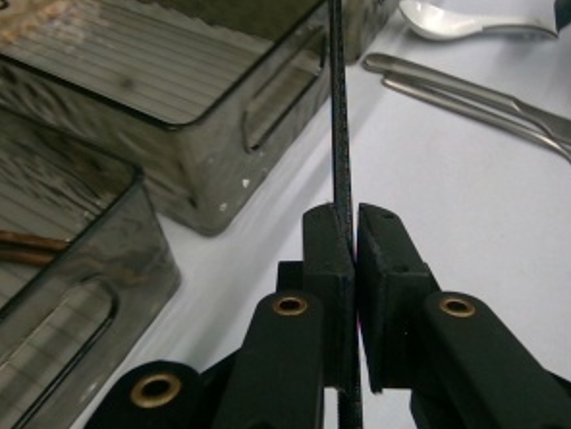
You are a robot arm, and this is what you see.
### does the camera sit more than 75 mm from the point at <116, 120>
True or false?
True

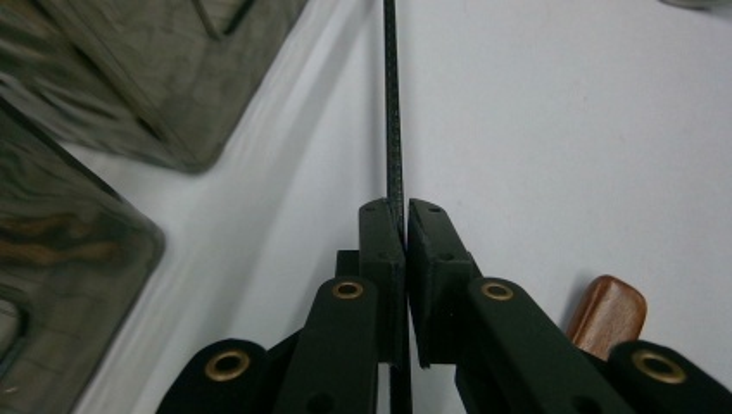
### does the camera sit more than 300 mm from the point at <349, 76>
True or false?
False

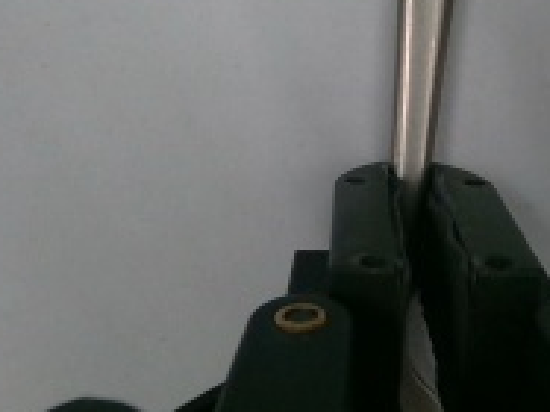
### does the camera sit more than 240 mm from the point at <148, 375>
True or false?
False

